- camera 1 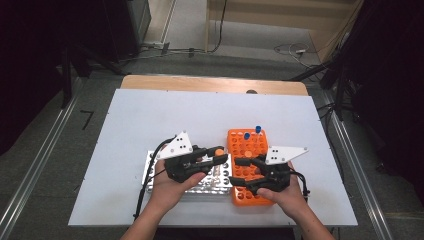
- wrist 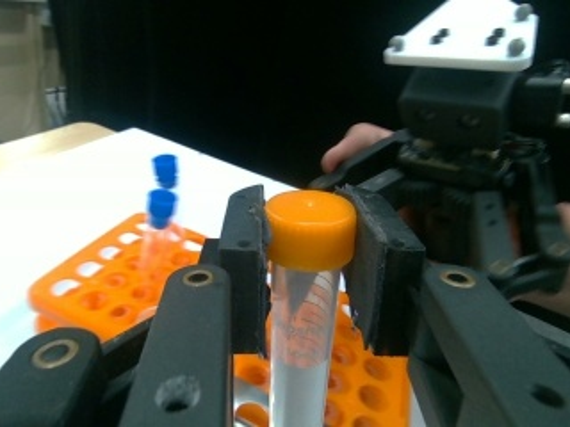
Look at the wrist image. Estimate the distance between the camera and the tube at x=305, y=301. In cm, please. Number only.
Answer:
9.1
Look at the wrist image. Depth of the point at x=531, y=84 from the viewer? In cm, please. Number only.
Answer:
15.1
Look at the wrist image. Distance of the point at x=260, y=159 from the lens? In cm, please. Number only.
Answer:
125.4
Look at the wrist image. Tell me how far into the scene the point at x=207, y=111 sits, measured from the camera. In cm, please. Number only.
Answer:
129.2
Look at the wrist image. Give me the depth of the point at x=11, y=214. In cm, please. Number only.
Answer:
36.5
